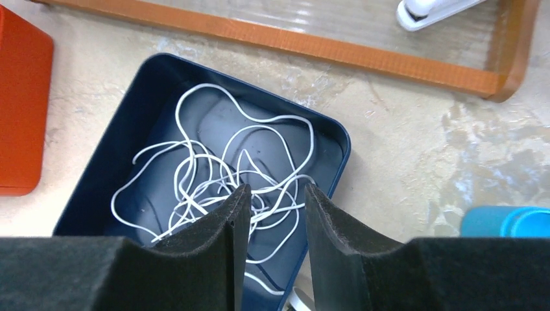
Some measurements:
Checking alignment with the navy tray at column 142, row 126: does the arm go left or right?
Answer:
Left.
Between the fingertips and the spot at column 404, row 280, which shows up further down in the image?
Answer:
The spot at column 404, row 280.
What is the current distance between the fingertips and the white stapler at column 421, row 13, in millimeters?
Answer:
195 mm.
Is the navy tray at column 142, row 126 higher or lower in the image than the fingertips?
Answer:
Higher.
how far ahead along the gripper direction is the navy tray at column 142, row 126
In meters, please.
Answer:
0.104 m.
